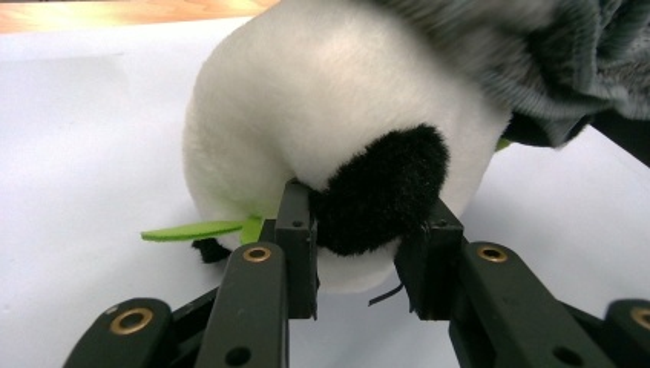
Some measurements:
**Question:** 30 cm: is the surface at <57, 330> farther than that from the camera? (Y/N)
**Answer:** N

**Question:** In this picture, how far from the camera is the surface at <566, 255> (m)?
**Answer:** about 0.255 m

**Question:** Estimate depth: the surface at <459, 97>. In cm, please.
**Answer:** about 10.8 cm

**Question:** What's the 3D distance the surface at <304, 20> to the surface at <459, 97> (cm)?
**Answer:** about 5.5 cm

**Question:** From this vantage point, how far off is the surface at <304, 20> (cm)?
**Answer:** about 10.0 cm

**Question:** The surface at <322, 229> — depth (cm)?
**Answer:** about 9.3 cm

